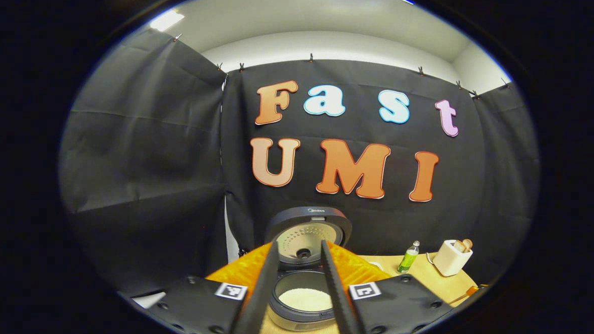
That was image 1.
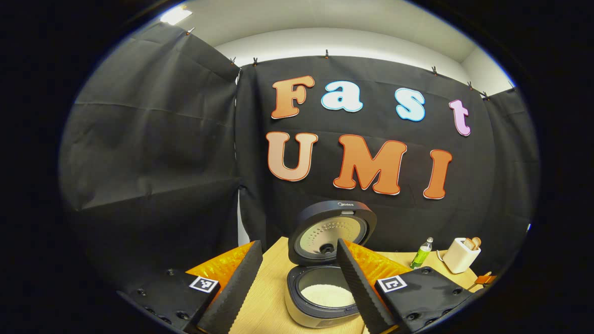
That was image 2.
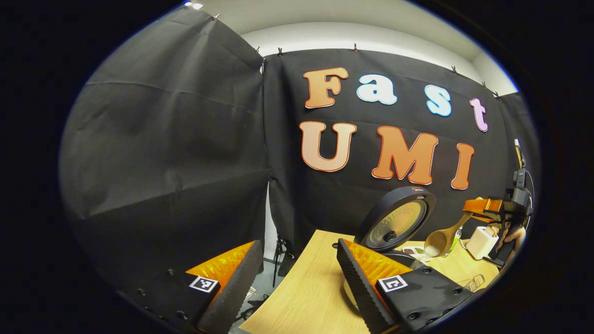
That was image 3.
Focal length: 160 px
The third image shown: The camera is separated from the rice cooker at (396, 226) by 36 cm.
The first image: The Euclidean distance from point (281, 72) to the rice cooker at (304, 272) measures 123 cm.
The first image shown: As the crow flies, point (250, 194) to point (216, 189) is 24 cm.
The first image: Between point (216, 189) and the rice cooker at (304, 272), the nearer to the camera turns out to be the rice cooker at (304, 272).
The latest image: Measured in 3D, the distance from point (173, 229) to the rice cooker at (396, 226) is 72 cm.
